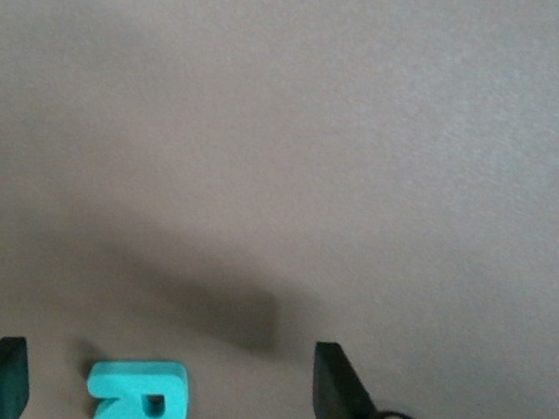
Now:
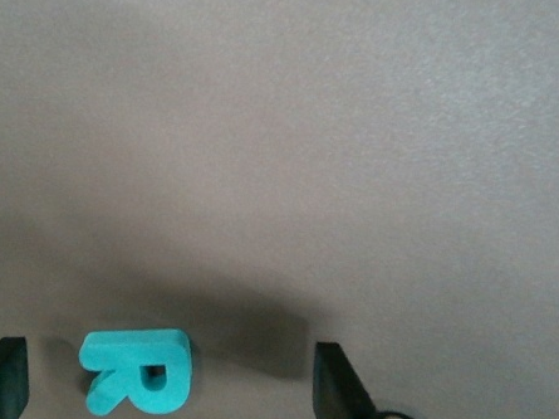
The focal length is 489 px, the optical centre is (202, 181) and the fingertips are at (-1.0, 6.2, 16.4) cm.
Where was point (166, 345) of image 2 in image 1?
[165, 377]
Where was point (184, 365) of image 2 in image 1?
[182, 395]
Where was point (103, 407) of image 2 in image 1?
out of view
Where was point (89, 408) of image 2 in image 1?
out of view
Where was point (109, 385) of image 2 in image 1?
[113, 411]
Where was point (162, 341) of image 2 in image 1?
[162, 373]
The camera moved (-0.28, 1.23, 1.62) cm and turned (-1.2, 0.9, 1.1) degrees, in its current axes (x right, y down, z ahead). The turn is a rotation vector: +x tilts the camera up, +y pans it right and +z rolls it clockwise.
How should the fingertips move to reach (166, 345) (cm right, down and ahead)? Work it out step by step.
In image 1: (165, 377)
Lens distortion: small
With the camera's turn undone = (165, 377) rotated by (1.2, -0.9, -1.1) degrees = (161, 366)
Parallax in y = 366 - 345 = 21 px
Pixels from centre = 366 - 181 = 185 px
Depth = (focal length * move down - pixels from centre * move ahead) / parallax = (489 * 1.23 - 185 * 1.62) / 21 = (601.47 - 299.7) / 21 = 301.77 / 21 = 14.4 cm
Right of the camera = (x - centre x) * depth / focal length = (166 - 202) * 14.4 / 489 = -1.1 cm
Down from the camera = (y - centre y) * depth / focal length = (345 - 181) * 14.4 / 489 = 4.8 cm
Offset = (right, down, depth) - fingertips = (-1.1, 4.8, 14.4) - (-1.0, 6.2, 16.4) = (-0.1, -1.4, -2.0) cm
Would closing now pinch that exact spot? maybe
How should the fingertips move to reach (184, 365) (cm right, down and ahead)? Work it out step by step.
In image 1: (182, 395)
Lens distortion: small
With the camera's turn undone = (182, 395) rotated by (1.2, -0.9, -1.1) degrees = (178, 383)
Parallax in y = 383 - 365 = 18 px
Pixels from centre = 383 - 181 = 202 px
Depth = (focal length * move down - pixels from centre * move ahead) / parallax = (489 * 1.23 - 202 * 1.62) / 18 = (601.47 - 327.24) / 18 = 274.23 / 18 = 15.2 cm
Right of the camera = (x - centre x) * depth / focal length = (184 - 202) * 15.2 / 489 = -0.6 cm
Down from the camera = (y - centre y) * depth / focal length = (365 - 181) * 15.2 / 489 = 5.7 cm
Offset = (right, down, depth) - fingertips = (-0.6, 5.7, 15.2) - (-1.0, 6.2, 16.4) = (0.4, -0.5, -1.2) cm
Would closing now pinch that exact spot? yes
